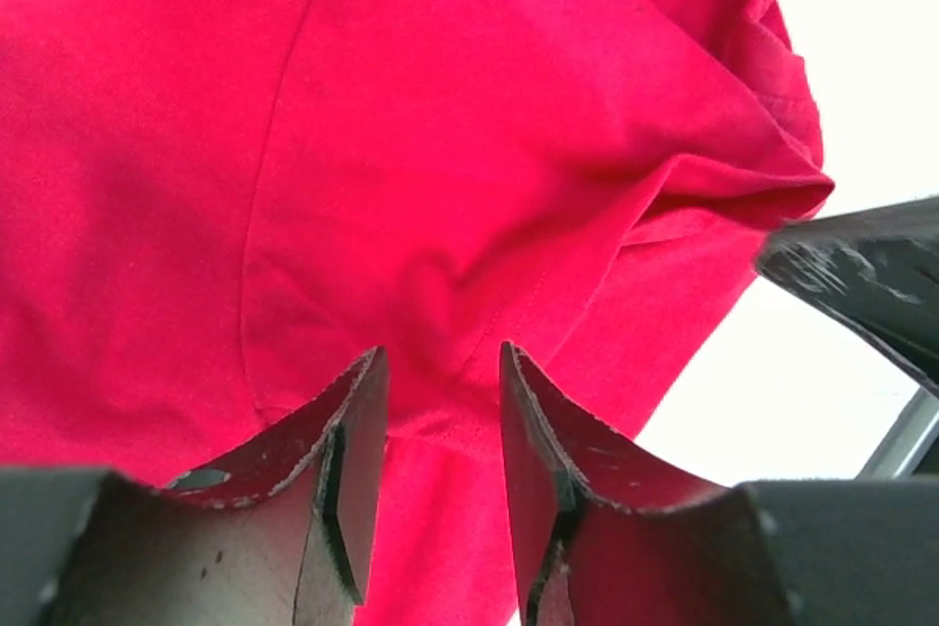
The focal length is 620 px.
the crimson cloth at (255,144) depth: 15 centimetres.
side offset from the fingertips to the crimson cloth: Left 4 centimetres.
